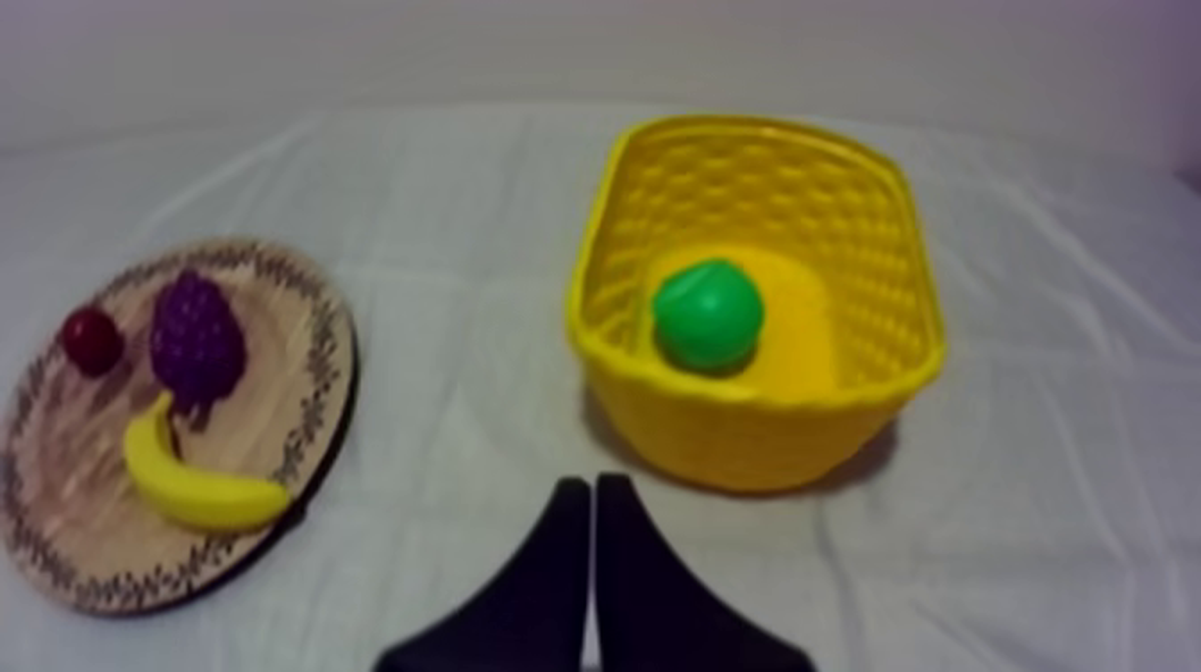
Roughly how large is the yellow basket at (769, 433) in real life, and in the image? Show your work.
Physical size ≈ 17.9 cm
Edge pixels: (576, 261), (945, 353)
Size in the image = √((945 - 576)² + (353 - 261)²) = 380 px
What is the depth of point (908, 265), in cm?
35.8
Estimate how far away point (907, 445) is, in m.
0.38
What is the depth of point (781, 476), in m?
0.34
